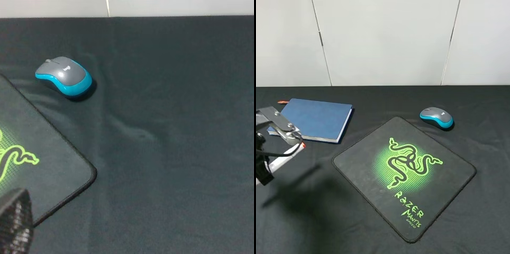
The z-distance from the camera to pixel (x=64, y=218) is 15 in.
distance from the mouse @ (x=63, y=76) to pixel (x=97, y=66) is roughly 3 in
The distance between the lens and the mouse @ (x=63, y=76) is 18 in.
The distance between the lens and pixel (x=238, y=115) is 18 in.
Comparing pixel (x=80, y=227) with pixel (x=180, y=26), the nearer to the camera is pixel (x=80, y=227).
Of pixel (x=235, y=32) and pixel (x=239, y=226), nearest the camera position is pixel (x=239, y=226).
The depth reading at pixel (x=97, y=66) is 21 in.
